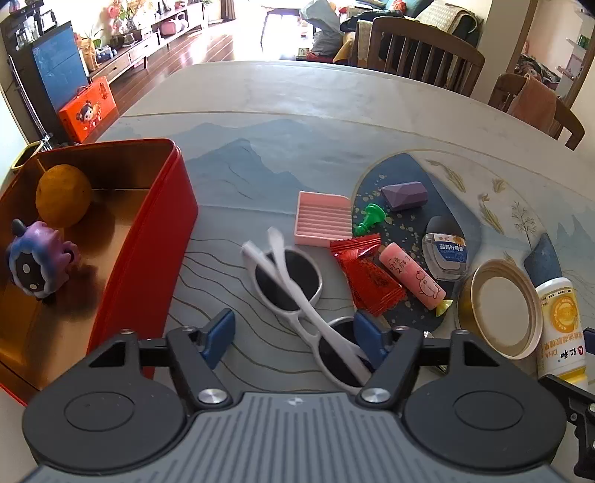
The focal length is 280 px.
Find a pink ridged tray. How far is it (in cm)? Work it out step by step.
Pixel: (324, 219)
Edge pixels: (295, 217), (351, 223)
Size in pixels = √((351 - 295)² + (223 - 217)²) = 56 px
True size ≈ 4.1 cm
Depth = focal length · true size / size in pixels = 280 · 4.1 / 56 = 20.5 cm
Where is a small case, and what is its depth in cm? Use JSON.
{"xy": [446, 256], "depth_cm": 17.7}
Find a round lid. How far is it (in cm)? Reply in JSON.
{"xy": [498, 312], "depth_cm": 15.1}
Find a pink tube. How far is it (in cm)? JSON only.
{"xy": [411, 279], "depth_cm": 17.1}
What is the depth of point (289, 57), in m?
2.207
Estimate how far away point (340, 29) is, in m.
1.652
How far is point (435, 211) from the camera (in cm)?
22.0
